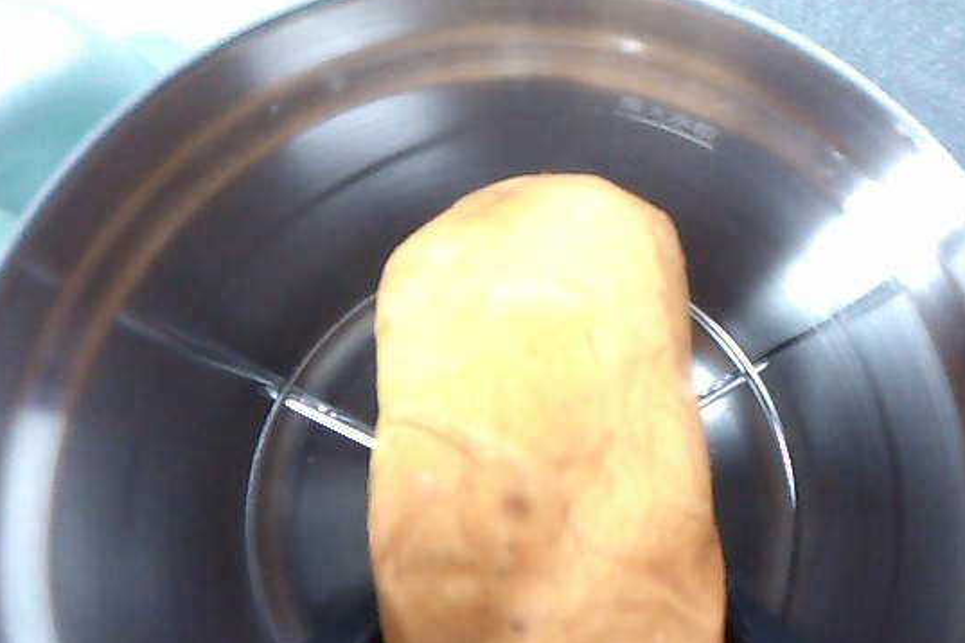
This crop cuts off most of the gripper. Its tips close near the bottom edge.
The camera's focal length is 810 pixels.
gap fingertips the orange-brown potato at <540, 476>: 4 cm.
